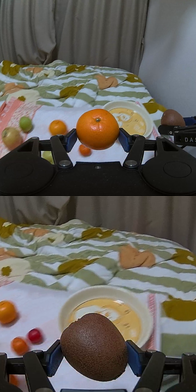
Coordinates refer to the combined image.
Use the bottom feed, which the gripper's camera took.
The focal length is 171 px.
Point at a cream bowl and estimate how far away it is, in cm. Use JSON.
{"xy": [81, 302], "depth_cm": 40.9}
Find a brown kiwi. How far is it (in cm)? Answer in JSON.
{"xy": [94, 348], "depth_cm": 11.6}
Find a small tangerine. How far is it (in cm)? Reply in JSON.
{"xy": [19, 345], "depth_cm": 30.4}
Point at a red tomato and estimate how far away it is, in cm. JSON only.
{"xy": [35, 335], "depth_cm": 32.9}
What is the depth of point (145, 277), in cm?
80.7
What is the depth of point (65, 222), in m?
1.374
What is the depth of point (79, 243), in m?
1.038
